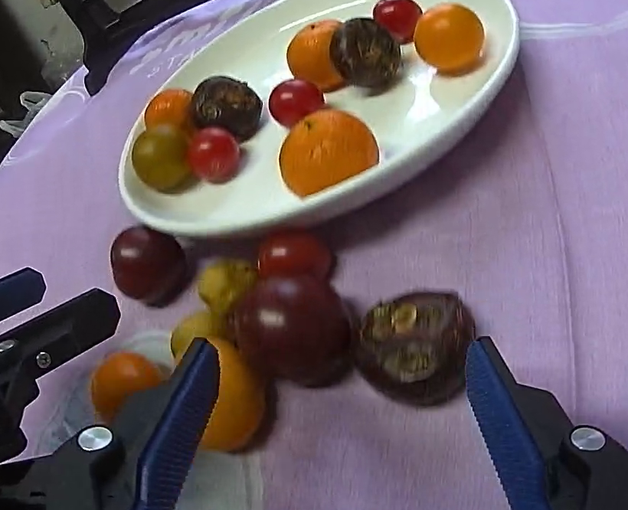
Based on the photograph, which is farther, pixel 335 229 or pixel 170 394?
pixel 335 229

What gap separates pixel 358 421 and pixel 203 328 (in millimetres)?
75

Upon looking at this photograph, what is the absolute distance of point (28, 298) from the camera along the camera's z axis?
0.669 ft

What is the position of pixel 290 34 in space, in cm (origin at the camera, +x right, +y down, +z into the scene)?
(-2.0, -17.2, 34.1)

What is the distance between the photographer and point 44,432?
223mm

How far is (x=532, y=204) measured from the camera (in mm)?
176

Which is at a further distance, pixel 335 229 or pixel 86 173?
pixel 86 173

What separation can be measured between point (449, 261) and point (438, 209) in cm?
2.8

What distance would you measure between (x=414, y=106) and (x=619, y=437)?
0.615ft

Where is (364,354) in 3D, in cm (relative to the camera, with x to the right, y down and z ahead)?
(1.6, 3.3, 15.2)

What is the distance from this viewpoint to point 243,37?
0.349 metres

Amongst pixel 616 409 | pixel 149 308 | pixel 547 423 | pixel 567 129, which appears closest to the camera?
pixel 547 423

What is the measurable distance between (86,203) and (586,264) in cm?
35.1

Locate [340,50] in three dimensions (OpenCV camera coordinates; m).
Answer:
(0.013, -0.111, 0.239)

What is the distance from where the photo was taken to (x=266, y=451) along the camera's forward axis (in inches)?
6.55

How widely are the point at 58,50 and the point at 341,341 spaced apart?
1735 mm

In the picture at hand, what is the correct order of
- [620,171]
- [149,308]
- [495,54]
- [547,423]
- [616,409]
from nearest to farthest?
1. [547,423]
2. [616,409]
3. [620,171]
4. [495,54]
5. [149,308]

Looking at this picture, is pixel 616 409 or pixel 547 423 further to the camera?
pixel 616 409

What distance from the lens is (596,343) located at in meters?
0.133

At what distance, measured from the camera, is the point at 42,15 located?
1295 mm

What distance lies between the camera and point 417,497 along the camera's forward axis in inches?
5.25

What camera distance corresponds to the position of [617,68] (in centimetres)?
18.8

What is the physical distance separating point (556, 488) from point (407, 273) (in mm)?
125
